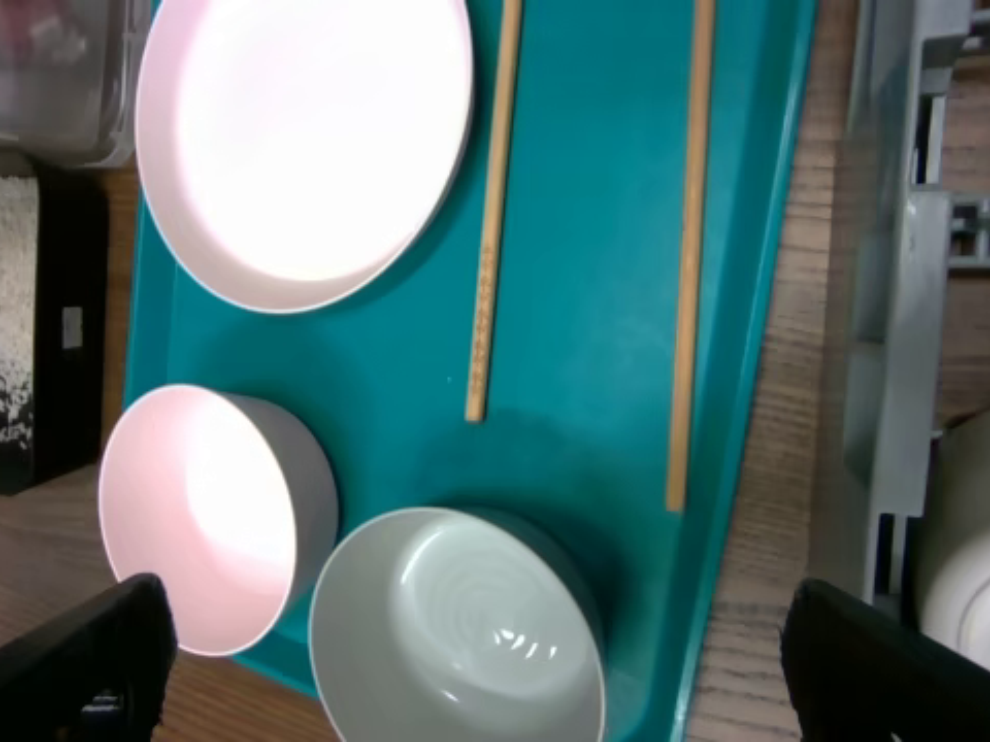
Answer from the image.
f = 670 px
Please say if the smaller plate at pixel <304, 95> is on the left or right of the tool.
left
Project the fingertip-to-bowl at pixel <217, 481> vector onto the approach axis: how long is it in centimeters? Round it. Say it as you would aloud.
twenty-one centimetres
Gripper needs to go left or right to reach the bowl at pixel <217, 481>?
left
The gripper tips — how far from the teal tray at pixel <359, 363> in centimeters? Round it. Say it as you would aloud.
twenty-two centimetres
